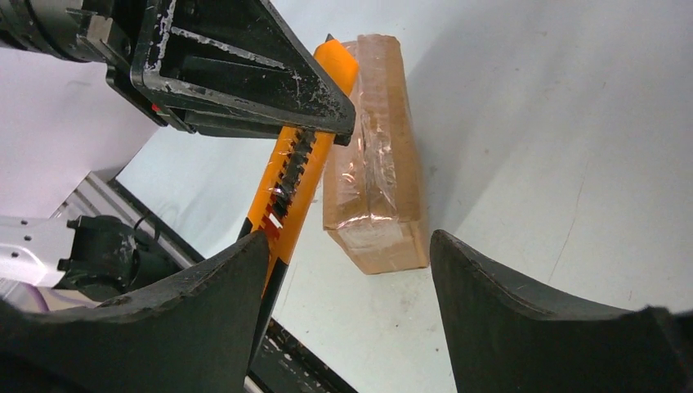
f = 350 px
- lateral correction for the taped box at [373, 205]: right
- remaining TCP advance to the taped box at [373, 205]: 8.5 centimetres
